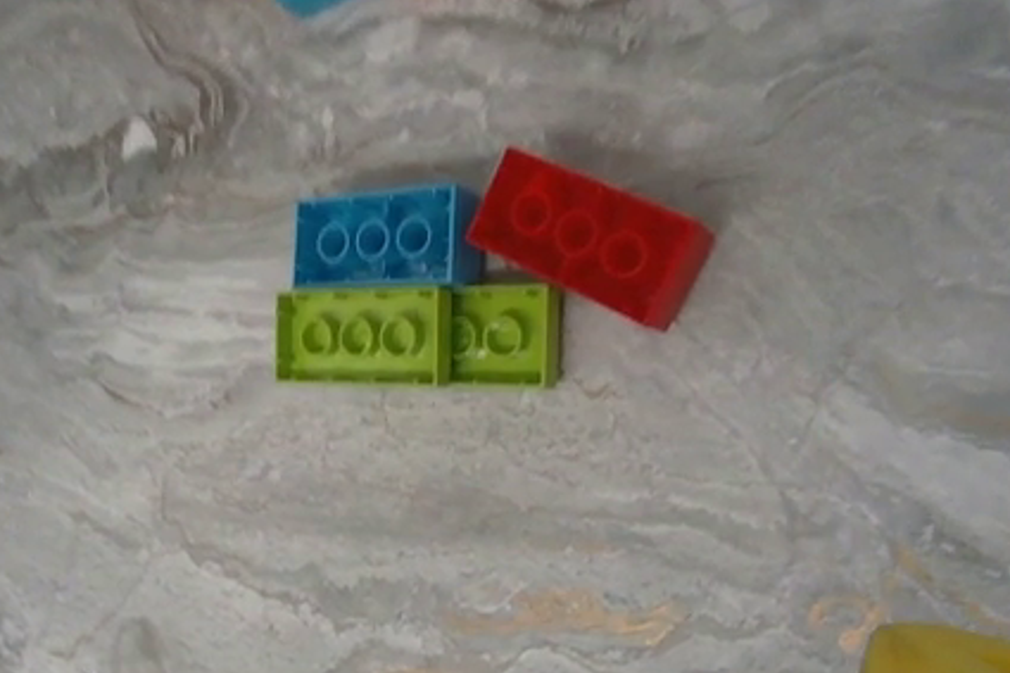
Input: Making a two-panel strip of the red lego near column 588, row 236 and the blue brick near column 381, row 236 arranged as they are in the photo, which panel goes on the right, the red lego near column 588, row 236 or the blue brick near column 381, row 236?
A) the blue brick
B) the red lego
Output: B
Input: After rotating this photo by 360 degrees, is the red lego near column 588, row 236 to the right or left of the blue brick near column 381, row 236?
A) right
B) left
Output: A
